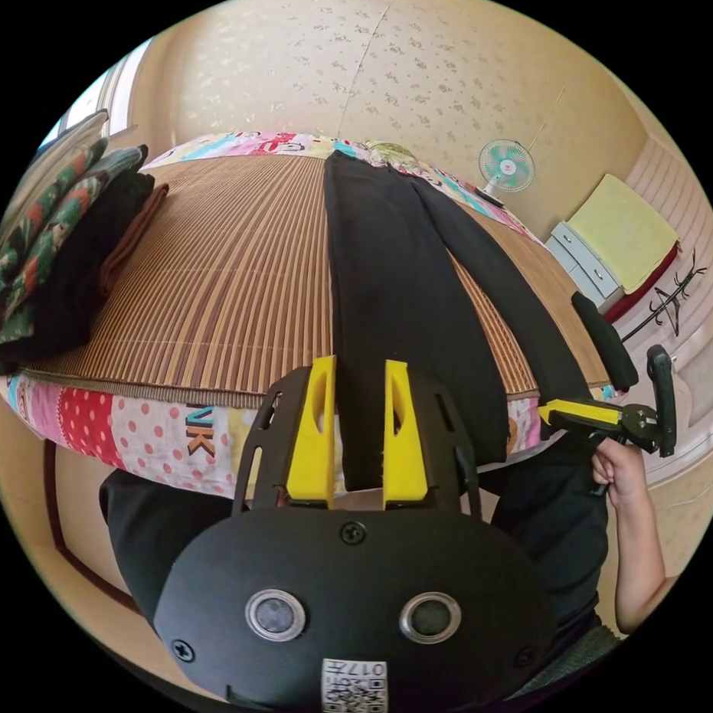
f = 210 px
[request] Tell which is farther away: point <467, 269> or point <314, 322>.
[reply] point <467, 269>
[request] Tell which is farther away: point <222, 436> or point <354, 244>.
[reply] point <354, 244>
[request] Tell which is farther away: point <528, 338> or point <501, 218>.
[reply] point <501, 218>
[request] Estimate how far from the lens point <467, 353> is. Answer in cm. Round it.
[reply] 26
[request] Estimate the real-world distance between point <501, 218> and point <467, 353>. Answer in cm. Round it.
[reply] 125
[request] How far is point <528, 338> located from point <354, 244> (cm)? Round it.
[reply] 35
